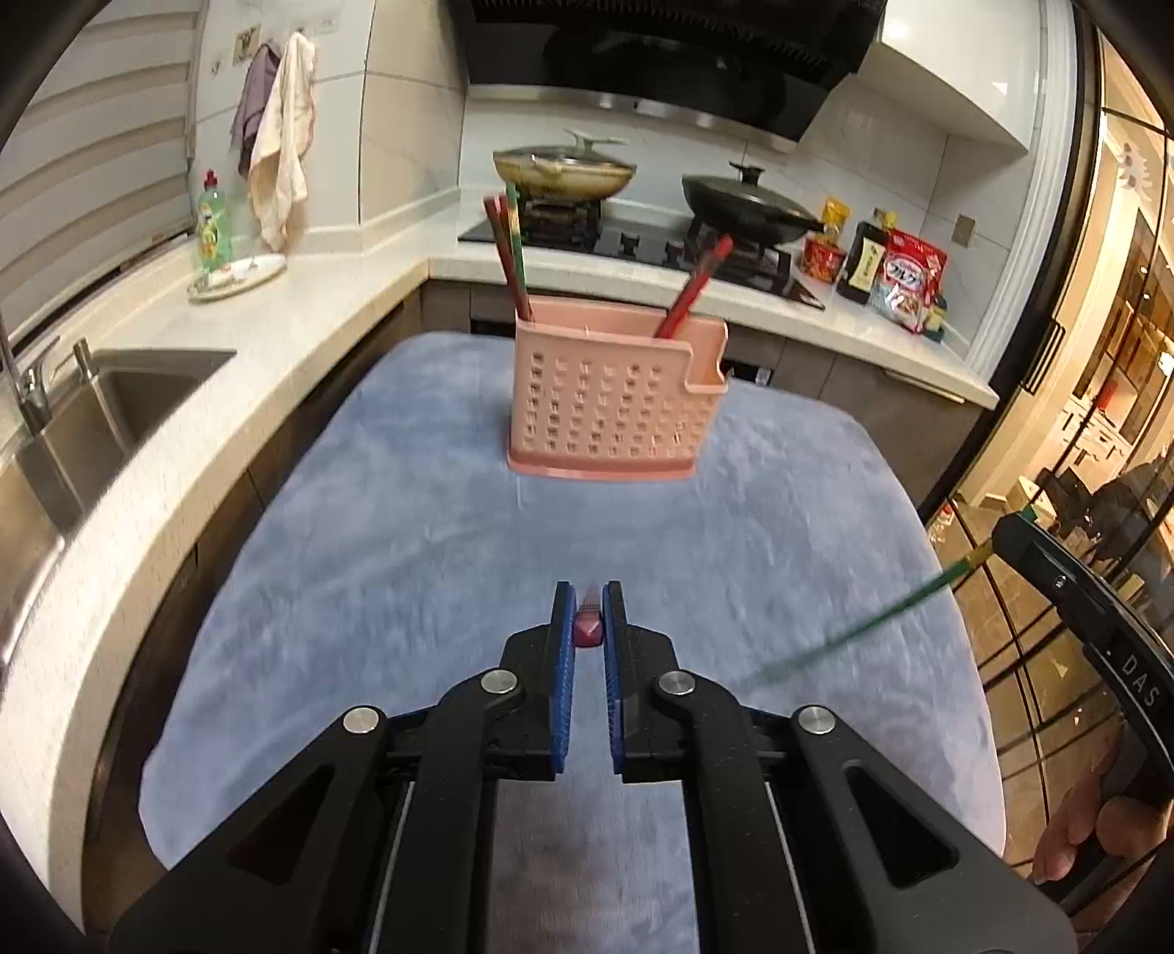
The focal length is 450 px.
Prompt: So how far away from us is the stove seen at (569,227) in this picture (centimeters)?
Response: About 88.6 cm

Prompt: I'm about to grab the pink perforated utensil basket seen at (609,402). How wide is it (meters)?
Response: About 0.177 m

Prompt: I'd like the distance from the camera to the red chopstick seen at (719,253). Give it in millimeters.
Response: About 337 mm

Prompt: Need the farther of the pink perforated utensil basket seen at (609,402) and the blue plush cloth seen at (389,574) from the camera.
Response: The pink perforated utensil basket

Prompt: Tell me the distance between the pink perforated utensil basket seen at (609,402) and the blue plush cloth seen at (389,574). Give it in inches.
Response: About 8.7 in

